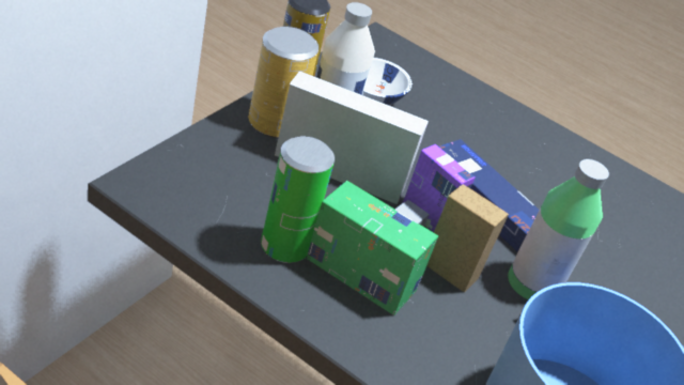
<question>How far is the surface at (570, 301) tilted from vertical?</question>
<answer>1°</answer>
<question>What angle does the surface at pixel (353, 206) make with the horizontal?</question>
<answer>0°</answer>
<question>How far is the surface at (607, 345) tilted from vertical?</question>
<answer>1°</answer>
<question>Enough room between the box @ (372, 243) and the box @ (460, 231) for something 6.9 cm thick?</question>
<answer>no</answer>
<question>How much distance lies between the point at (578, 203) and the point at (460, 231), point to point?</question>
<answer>12.2 cm</answer>
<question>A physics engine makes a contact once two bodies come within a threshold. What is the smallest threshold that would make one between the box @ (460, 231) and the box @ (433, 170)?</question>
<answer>2.1 cm</answer>
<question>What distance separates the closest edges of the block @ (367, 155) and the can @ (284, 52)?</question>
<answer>0.4 cm</answer>
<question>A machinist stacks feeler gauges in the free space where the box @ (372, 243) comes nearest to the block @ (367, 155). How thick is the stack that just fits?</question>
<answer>9.5 cm</answer>
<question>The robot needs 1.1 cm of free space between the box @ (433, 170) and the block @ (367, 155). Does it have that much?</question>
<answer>no</answer>
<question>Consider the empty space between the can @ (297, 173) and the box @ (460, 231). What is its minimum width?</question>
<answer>12.6 cm</answer>
